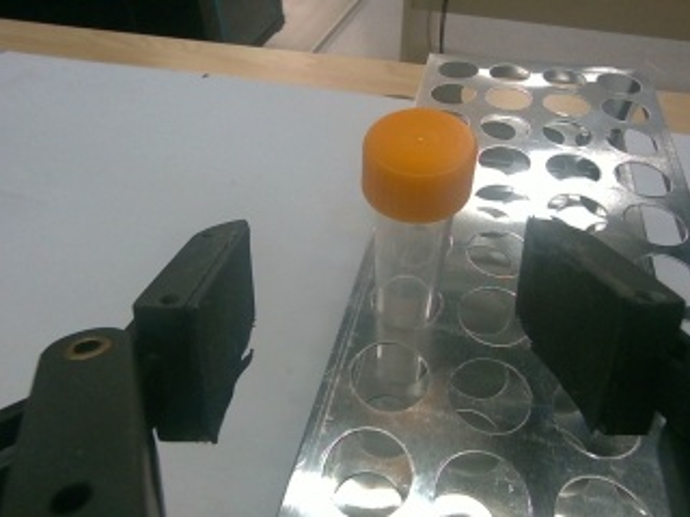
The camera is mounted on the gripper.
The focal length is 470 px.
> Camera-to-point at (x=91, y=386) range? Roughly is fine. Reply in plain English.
The estimated depth of the point at (x=91, y=386) from the camera is 6 centimeters.
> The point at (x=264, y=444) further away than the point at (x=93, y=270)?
Nope
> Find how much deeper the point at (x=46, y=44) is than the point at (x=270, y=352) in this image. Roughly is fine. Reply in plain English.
The offset in depth of the point at (x=46, y=44) relative to the point at (x=270, y=352) is 27 centimeters.
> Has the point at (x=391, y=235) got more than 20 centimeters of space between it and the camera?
Nope
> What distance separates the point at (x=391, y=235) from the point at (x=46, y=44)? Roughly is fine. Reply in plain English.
Going straight from the point at (x=391, y=235) to the point at (x=46, y=44) covers 53 centimeters.
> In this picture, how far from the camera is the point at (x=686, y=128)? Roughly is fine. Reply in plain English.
From where the picture was taken, the point at (x=686, y=128) is about 35 centimeters away.
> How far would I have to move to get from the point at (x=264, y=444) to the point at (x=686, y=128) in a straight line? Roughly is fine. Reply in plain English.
distance from the point at (x=264, y=444) to the point at (x=686, y=128) is roughly 38 centimeters
